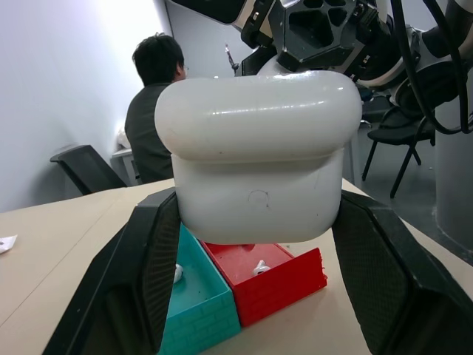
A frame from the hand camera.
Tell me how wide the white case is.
~51 mm
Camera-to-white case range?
~82 mm
